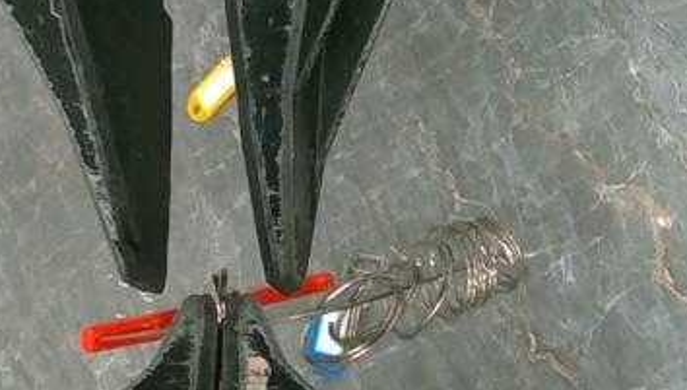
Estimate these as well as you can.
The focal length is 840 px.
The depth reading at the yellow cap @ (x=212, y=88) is five hundred five millimetres.
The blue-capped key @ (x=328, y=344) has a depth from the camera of four hundred forty-two millimetres.
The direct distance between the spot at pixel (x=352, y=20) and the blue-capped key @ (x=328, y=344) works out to two hundred eighty-eight millimetres.
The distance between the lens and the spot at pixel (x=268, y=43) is one hundred thirty-nine millimetres.
